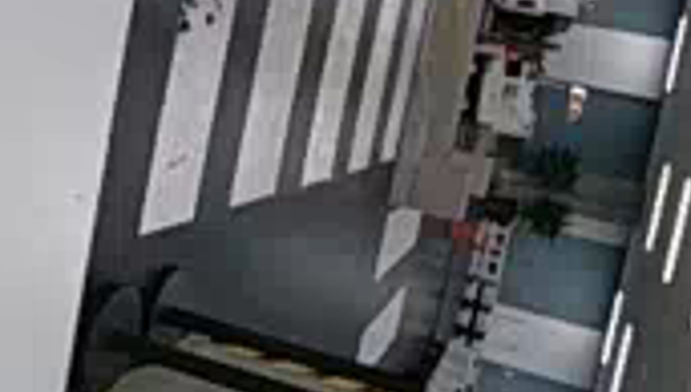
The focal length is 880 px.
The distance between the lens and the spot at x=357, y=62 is 4.74 metres.
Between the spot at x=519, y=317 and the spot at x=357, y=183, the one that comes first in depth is the spot at x=357, y=183.
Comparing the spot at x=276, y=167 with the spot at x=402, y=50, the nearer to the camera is the spot at x=276, y=167.
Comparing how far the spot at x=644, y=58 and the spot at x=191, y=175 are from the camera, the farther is the spot at x=644, y=58.
